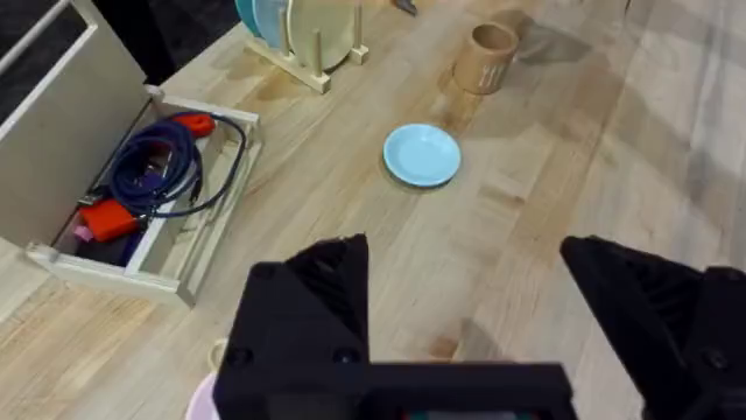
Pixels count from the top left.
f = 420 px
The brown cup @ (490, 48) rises 5.8 cm from the table.
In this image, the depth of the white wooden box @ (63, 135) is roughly 32.0 cm.
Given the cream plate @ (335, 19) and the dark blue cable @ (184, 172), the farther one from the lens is the cream plate.
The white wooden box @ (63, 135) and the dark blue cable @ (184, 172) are 8.7 cm apart.
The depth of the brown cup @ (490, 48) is 49.0 cm.
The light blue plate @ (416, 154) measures 7.8 cm across.
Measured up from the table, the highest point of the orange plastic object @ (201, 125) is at 5.6 cm.
